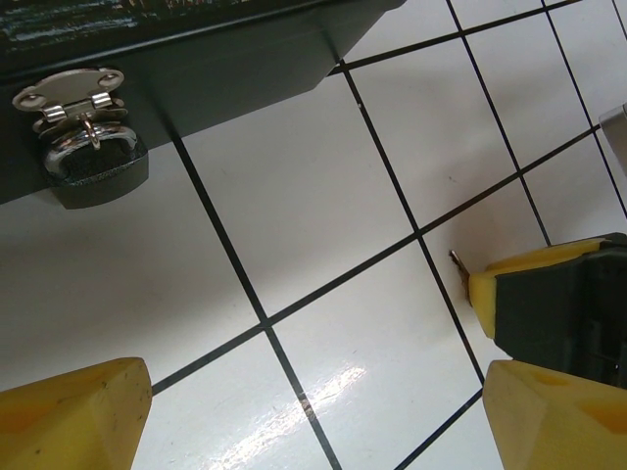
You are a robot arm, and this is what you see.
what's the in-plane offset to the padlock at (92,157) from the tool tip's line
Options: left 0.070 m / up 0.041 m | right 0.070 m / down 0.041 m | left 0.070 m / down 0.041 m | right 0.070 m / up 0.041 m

left 0.070 m / up 0.041 m

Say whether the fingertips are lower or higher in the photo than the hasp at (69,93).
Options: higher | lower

lower

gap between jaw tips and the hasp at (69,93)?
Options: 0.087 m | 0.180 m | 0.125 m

0.087 m

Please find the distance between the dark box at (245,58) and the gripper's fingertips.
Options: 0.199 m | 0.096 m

0.096 m

